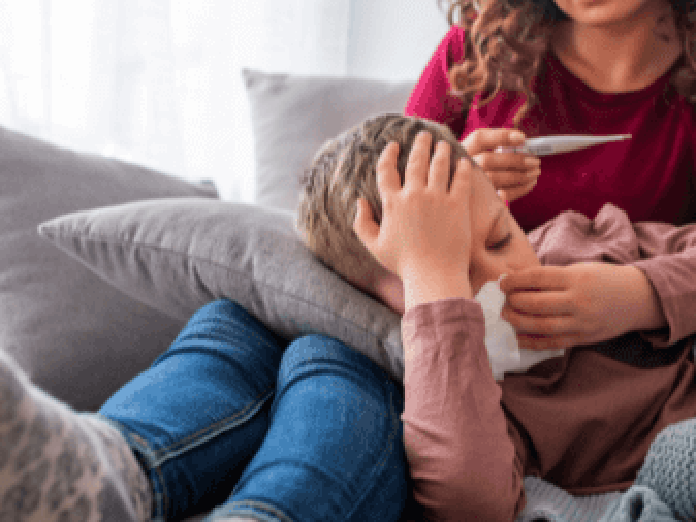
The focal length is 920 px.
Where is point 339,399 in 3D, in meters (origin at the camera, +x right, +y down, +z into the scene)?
(-0.01, 0.12, 0.78)

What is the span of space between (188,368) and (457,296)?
25cm

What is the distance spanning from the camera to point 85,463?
0.54 metres

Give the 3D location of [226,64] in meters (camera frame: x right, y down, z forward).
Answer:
(-0.29, -0.48, 2.22)

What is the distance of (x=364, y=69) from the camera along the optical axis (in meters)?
2.51

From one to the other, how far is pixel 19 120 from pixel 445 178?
1198 mm

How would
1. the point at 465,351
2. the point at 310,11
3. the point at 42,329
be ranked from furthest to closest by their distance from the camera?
the point at 310,11 > the point at 42,329 > the point at 465,351

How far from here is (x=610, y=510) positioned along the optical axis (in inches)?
32.4

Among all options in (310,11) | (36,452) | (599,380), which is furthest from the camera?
(310,11)

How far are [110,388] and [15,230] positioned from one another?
27 cm

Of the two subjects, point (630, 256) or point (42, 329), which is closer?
point (630, 256)

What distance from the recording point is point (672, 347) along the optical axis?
0.96 meters

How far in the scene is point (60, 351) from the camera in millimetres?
1263

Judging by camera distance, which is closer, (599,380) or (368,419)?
(368,419)

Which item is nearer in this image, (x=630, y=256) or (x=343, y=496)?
(x=343, y=496)

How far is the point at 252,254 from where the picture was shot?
0.98 m

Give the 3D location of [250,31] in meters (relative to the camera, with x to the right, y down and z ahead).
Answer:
(-0.24, -0.57, 2.27)

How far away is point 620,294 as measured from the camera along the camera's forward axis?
0.91 m

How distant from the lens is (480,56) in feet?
4.63

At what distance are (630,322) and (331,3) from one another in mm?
1732

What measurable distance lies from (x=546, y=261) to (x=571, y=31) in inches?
21.6

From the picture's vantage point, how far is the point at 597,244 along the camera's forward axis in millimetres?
1066

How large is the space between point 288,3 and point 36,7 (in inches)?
27.9
